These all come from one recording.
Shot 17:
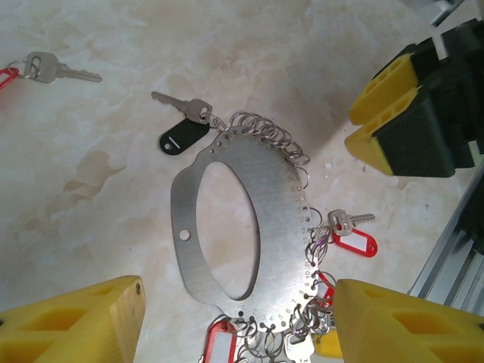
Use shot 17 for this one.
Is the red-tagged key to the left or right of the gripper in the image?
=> right
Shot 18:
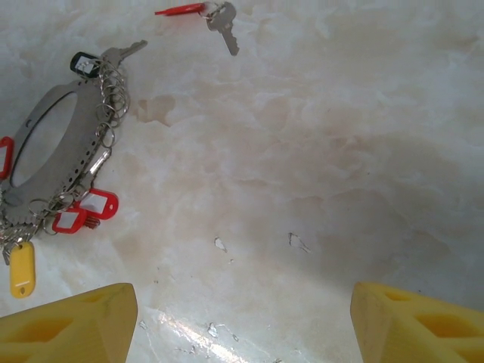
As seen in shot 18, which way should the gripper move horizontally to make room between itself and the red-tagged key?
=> right
